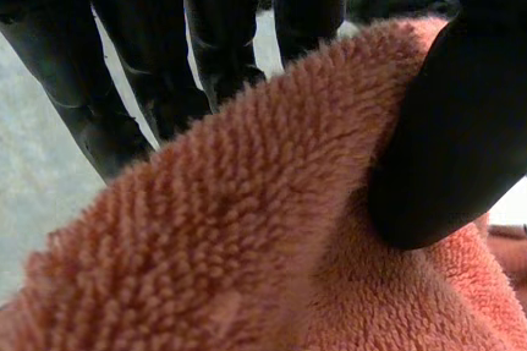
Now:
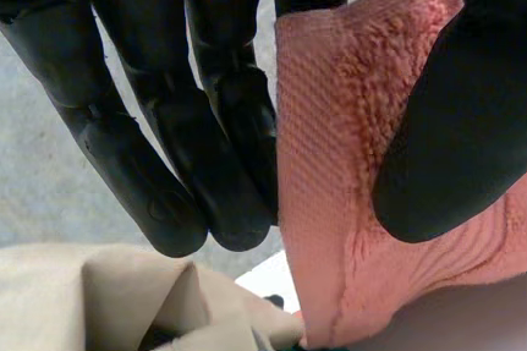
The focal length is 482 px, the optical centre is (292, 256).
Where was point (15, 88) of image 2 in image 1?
out of view
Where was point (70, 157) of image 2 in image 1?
out of view
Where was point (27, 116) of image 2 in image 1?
out of view
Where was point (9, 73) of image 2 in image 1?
out of view
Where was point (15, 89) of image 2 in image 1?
out of view
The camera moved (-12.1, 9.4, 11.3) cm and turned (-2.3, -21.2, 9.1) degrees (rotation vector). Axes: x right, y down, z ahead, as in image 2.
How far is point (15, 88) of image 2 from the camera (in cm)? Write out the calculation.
Same point in image 1: out of view, so can't triangulate
Depth by eye ≈ 51.4 cm
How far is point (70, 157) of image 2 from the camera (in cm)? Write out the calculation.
Same point in image 1: out of view, so can't triangulate
Depth by eye ≈ 54.8 cm
